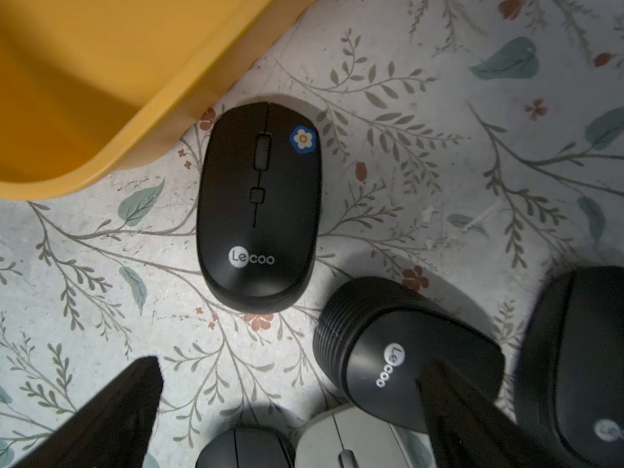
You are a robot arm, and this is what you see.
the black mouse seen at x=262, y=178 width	5.7 cm
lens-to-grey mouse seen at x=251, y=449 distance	15.7 cm
